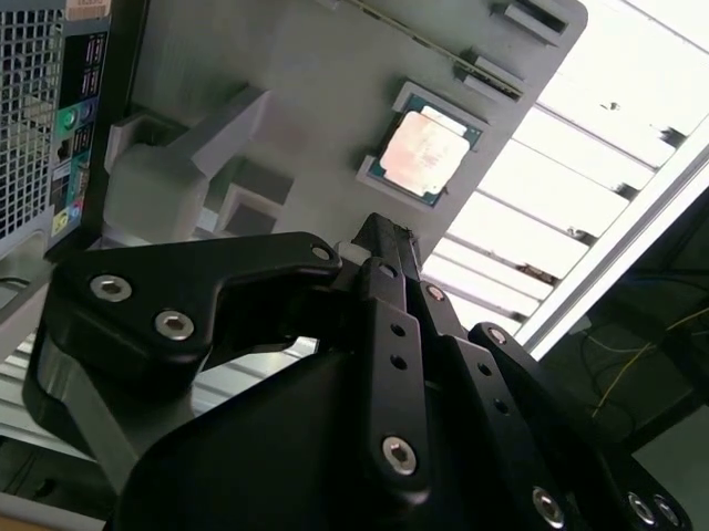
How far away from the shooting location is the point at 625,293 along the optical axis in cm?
127.3

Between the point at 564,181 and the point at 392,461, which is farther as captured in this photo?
the point at 564,181

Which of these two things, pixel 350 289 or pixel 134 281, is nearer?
pixel 134 281

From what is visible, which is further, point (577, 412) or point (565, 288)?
point (565, 288)

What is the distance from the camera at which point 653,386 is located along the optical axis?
1493 millimetres

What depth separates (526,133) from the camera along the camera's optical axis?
0.271 m

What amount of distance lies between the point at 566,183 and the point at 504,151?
49 mm

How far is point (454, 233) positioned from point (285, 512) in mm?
271

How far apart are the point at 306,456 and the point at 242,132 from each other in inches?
8.04

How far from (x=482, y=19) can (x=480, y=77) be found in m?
0.034

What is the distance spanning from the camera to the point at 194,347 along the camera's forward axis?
0.068 m

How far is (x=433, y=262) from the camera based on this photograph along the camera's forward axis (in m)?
0.323

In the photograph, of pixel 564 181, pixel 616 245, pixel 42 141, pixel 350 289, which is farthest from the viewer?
pixel 616 245

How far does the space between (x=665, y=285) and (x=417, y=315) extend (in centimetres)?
143.9

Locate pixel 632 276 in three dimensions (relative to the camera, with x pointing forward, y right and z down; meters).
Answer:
(1.202, 0.772, 0.035)

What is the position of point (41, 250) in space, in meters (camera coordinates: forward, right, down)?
(0.262, -0.188, -0.008)

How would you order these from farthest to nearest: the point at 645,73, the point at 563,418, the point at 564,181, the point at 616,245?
the point at 616,245 → the point at 564,181 → the point at 645,73 → the point at 563,418

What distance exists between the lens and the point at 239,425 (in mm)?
65

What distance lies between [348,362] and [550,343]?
317 mm

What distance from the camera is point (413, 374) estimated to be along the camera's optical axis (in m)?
0.082

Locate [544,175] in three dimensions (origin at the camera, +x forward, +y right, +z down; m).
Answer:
(0.285, 0.125, -0.057)

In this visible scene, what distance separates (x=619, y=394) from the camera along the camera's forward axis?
59.76 inches

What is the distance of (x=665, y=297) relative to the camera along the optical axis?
1.276 metres
